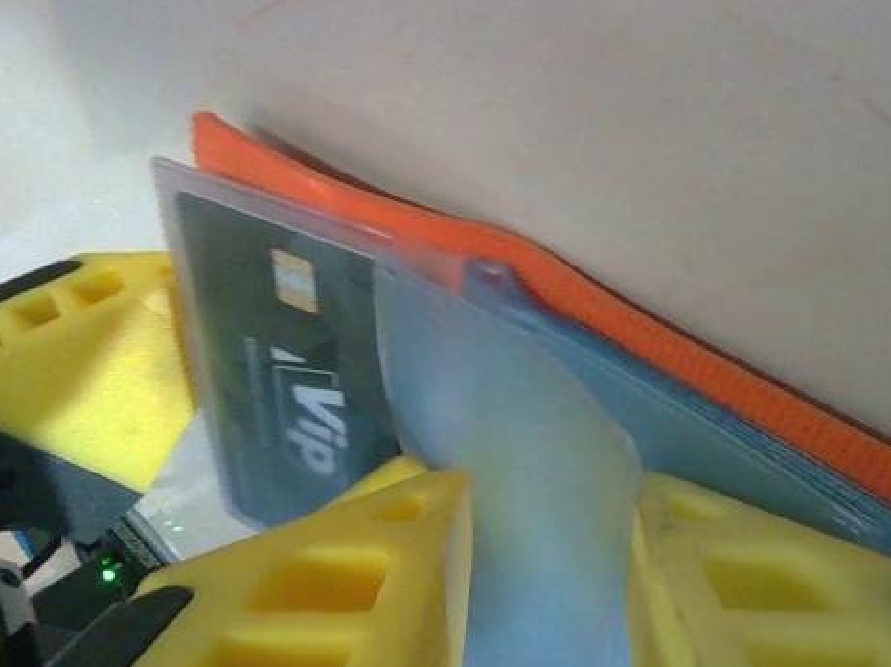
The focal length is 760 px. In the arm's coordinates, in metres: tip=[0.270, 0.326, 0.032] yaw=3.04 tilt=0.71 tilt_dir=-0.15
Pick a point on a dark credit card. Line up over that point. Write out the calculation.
Dark credit card: at (297, 409)
Going straight down, the gripper lands at: (597, 460)
Offset right in the picture ~ -0.065 m
Offset up in the picture ~ -0.021 m (as if seen from straight overhead; perspective puts the point's pixel above the landing spot)
Picture right, in the arm's axes = (cos(yaw), sin(yaw)) = (cos(3.04), sin(3.04)) = (-0.995, 0.101)
Picture up, in the arm's axes = (-sin(yaw), cos(yaw)) = (-0.101, -0.995)
Move = offset right * picture right + offset up * picture up = -0.065 * (-0.995, 0.101) + (-0.021) * (-0.101, -0.995) = (0.067, 0.014) m
Goal = tip + move = (0.270, 0.326) + (0.067, 0.014) = (0.337, 0.340) m
Length of the move = sqrt(0.067**2 + 0.014**2) = 0.068 m
Lined up to begin with (within 0.02 m)? 0.068 >= 0.02, so no
